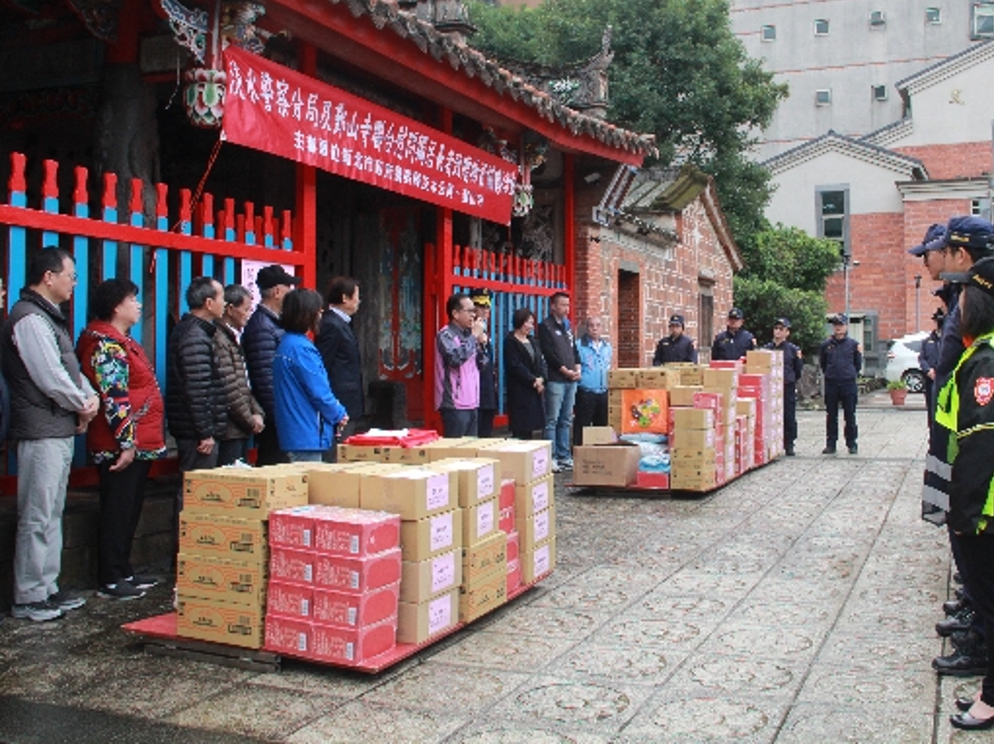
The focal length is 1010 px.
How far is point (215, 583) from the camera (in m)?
4.199
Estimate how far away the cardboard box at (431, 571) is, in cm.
425.4
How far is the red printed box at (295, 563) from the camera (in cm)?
407.4
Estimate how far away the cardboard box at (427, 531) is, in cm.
426.2
